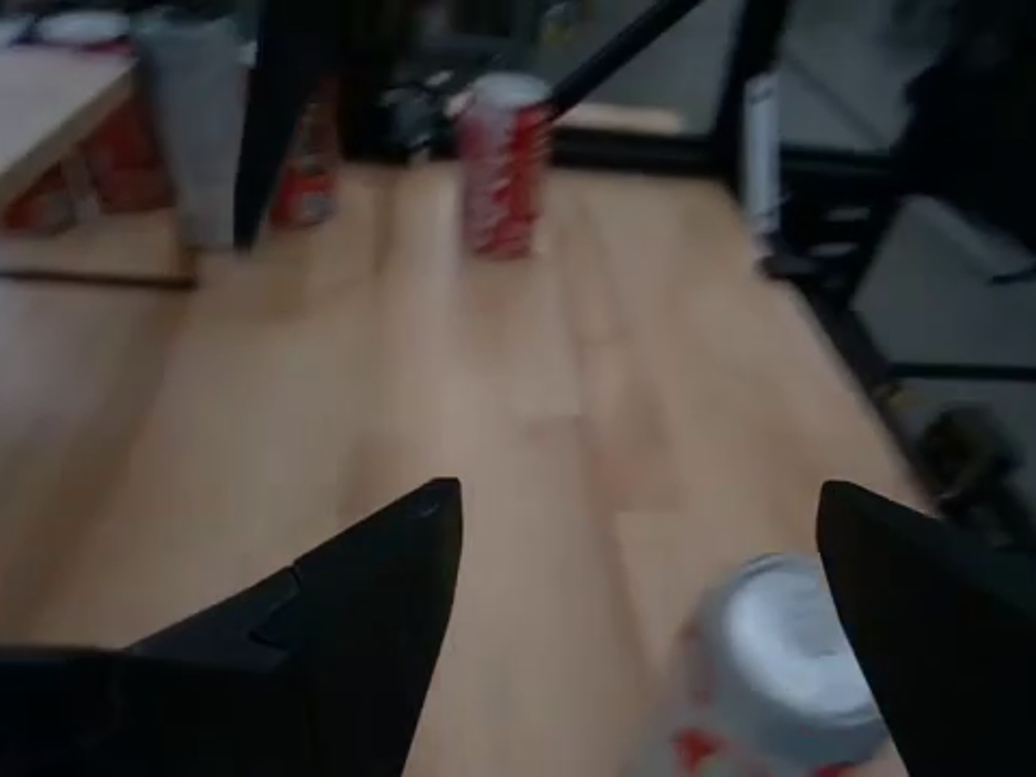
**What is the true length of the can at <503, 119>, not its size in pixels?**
roughly 13.1cm

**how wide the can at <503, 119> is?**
roughly 6.1cm

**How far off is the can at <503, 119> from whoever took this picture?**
roughly 48.0cm

